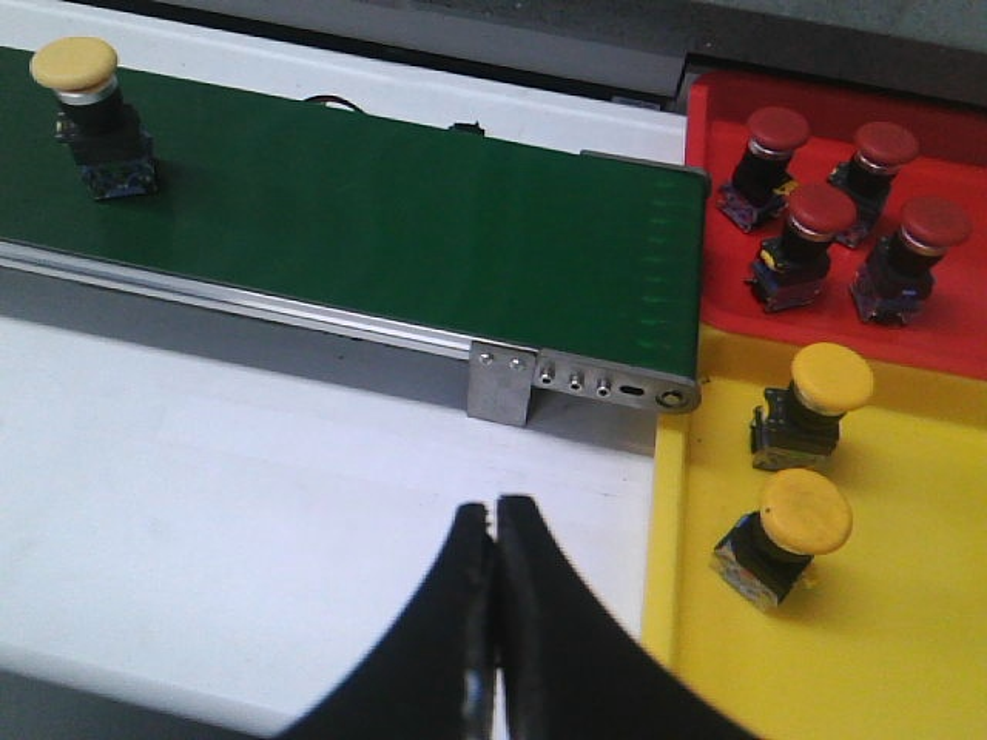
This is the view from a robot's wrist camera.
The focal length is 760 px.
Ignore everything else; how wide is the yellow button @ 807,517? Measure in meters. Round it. 0.04 m
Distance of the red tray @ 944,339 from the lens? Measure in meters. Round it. 0.47 m
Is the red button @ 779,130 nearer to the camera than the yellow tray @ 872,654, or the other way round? the yellow tray
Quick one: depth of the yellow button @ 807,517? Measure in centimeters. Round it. 32 cm
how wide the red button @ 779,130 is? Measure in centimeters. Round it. 3 cm
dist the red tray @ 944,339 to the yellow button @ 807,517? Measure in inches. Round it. 9 in
